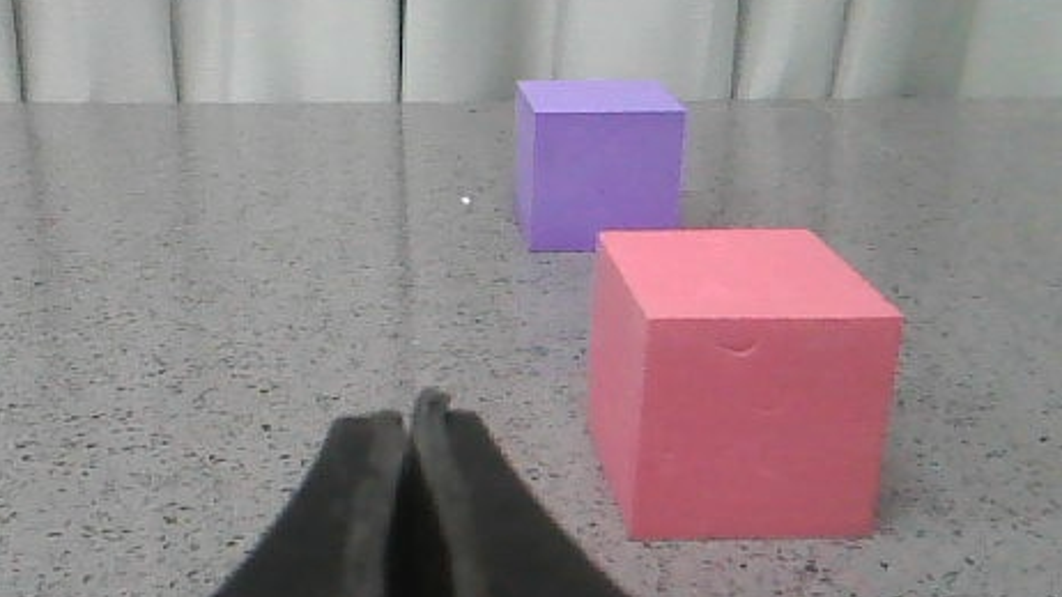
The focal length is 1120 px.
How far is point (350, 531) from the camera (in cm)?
9.2
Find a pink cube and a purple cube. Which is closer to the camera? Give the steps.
Pink cube: at (741, 345), depth ≈ 26.3 cm
Purple cube: at (598, 157), depth ≈ 45.5 cm
Depths: 26.3 < 45.5
Closer: pink cube
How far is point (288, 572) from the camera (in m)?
0.09
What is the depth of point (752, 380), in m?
0.27
